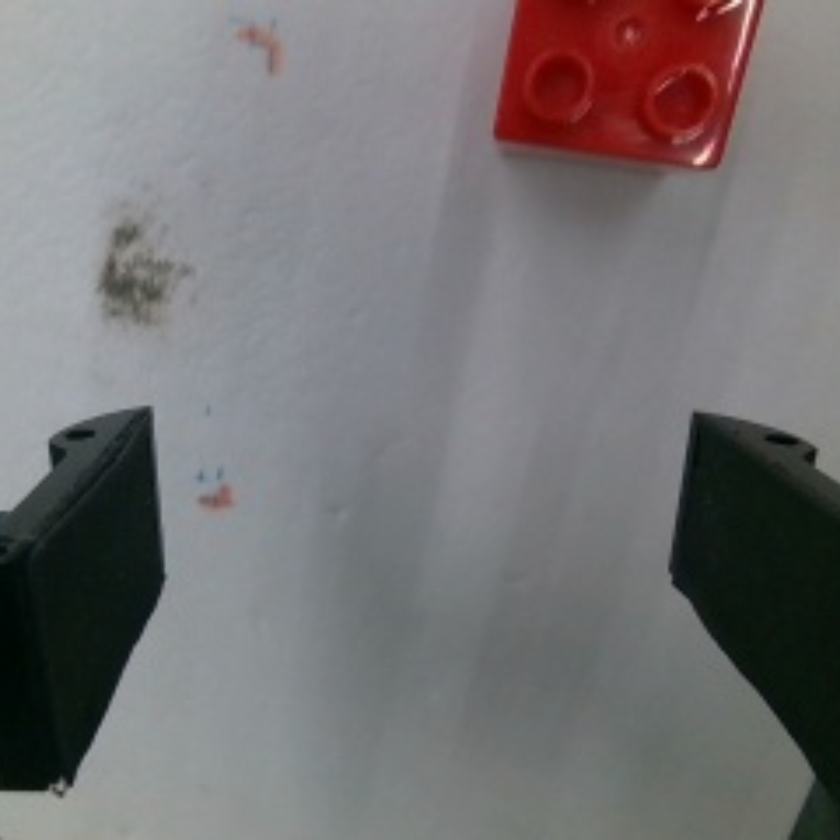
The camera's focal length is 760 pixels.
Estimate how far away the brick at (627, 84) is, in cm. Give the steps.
Physical size ≈ 3.1 cm
Opposite edges: (502, 84), (740, 84)
Size in the image = 740 - 502 = 238 px
Depth = focal length × physical size / size in the image = 760 × 3.1 / 238 = 9.9 cm
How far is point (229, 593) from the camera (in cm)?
18.8
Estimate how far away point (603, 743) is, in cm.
17.5
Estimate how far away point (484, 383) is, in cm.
16.0
